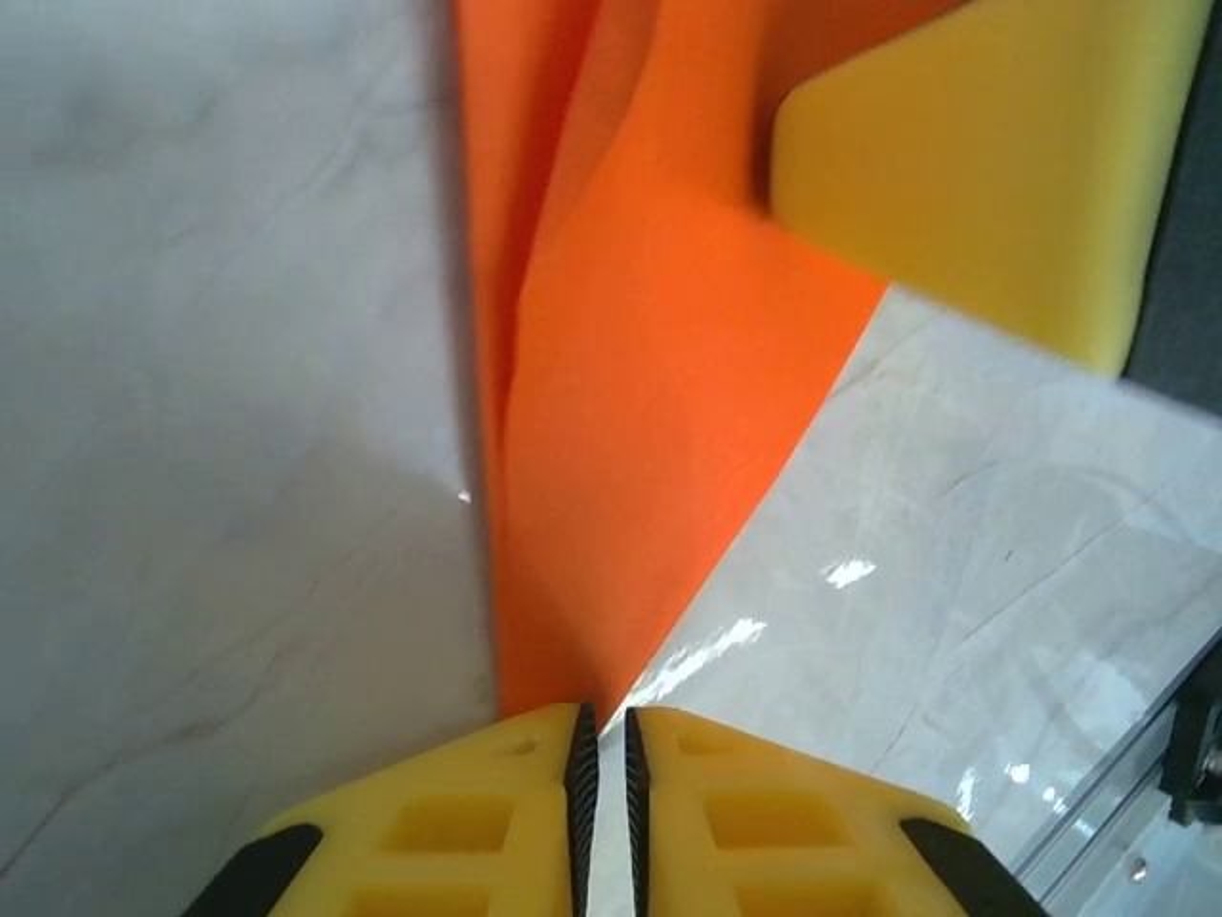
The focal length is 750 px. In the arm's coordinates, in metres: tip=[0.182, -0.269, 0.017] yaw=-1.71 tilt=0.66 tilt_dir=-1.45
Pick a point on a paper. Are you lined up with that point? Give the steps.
Paper: pixel (650, 423)
Going straight down, the gripper lands at: (593, 733)
Error right in the picture ≈ 0.008 m
Error up in the picture ≈ 0.039 m
Picture right, in the arm's axes = (cos(yaw), sin(yaw)) = (cos(-1.71), sin(-1.71)) = (-0.139, -0.990)
Picture up, in the arm's axes = (-sin(yaw), cos(yaw)) = (0.990, -0.139)
Move = error right * picture right + error up * picture up = 0.008 * (-0.139, -0.990) + 0.039 * (0.990, -0.139) = (0.037, -0.013) m
Target = tip + move = (0.182, -0.269) + (0.037, -0.013) = (0.219, -0.282) m
Distance to move = sqrt(0.037^2 + (-0.013)^2) = 0.039 m
Lined up (within 0.02 m)? 0.039 >= 0.02, so no
